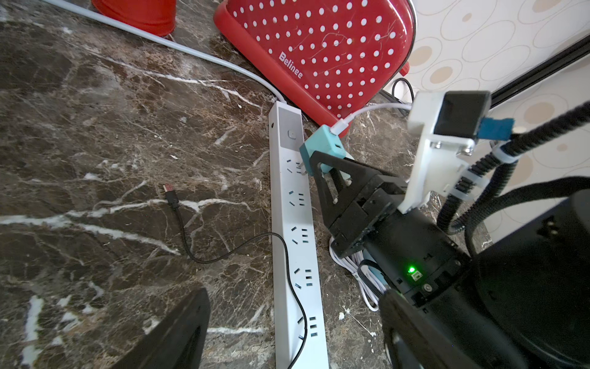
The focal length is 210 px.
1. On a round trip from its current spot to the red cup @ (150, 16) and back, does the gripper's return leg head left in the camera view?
no
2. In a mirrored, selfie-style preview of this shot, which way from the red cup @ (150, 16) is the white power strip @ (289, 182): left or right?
left
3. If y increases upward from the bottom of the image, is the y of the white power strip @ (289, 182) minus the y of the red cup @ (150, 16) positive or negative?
negative
